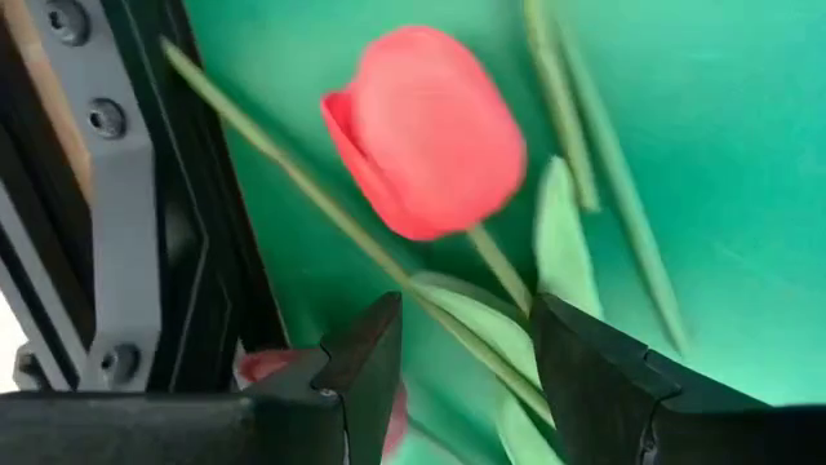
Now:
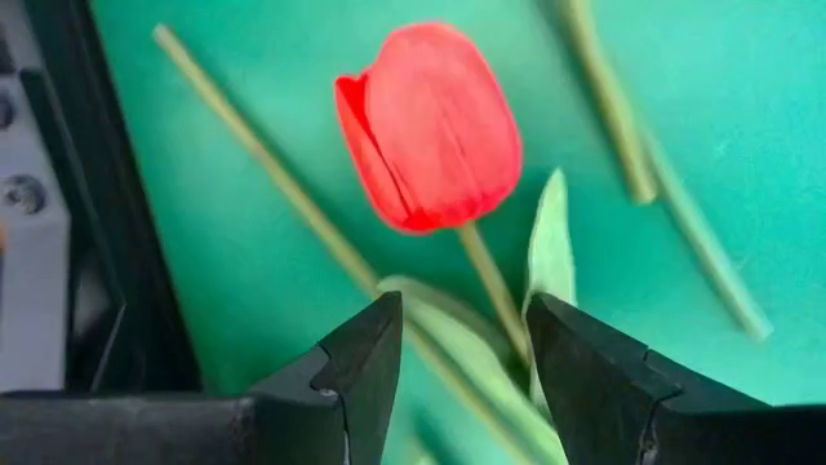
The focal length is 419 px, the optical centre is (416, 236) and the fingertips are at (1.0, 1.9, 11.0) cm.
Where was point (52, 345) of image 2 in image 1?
[148, 272]
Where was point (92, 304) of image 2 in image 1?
[180, 233]
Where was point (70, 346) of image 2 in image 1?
[164, 272]
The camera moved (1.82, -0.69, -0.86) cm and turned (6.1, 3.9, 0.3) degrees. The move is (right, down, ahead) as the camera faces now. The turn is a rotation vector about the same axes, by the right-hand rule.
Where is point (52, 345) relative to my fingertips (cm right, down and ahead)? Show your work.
In image 1: (148, 272)
Lens distortion: small
Corrected for the turn = (148, 272) rotated by (-6.1, -3.9, -0.3) degrees = (102, 322)
Disparity in x = 102 - 52 = 50 px
Pixels from centre = 102 - 416 = -314 px
Depth = (focal length × move right - pixels from centre × move ahead) / disparity = (419 × 1.82 - (-314) × (-0.86)) / 50 = (762.58 - 270.04) / 50 = 492.54 / 50 = 9.9 cm
Right of the camera = (x - centre x) × depth / focal length = (52 - 416) × 9.9 / 419 = -8.6 cm
Down from the camera = (y - centre y) × depth / focal length = (345 - 236) × 9.9 / 419 = 2.6 cm
Offset = (right, down, depth) - fingertips = (-8.6, 2.6, 9.9) - (1.0, 1.9, 11.0) = (-9.6, 0.7, -1.1) cm
Would the fingertips close on that exact spot? no
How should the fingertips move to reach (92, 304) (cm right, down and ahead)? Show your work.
In image 1: (180, 233)
Lens distortion: small
Corrected for the turn = (180, 233) rotated by (-6.1, -3.9, -0.3) degrees = (140, 280)
Disparity in x = 140 - 92 = 48 px
Pixels from centre = 140 - 416 = -276 px
Depth = (focal length × move right - pixels from centre × move ahead) / disparity = (419 × 1.82 - (-276) × (-0.86)) / 48 = (762.58 - 237.36) / 48 = 525.22 / 48 = 10.9 cm
Right of the camera = (x - centre x) × depth / focal length = (92 - 416) × 10.9 / 419 = -8.4 cm
Down from the camera = (y - centre y) × depth / focal length = (304 - 236) × 10.9 / 419 = 1.8 cm
Offset = (right, down, depth) - fingertips = (-8.4, 1.8, 10.9) - (1.0, 1.9, 11.0) = (-9.4, -0.1, -0.1) cm
Would the fingertips close on that exact spot? no
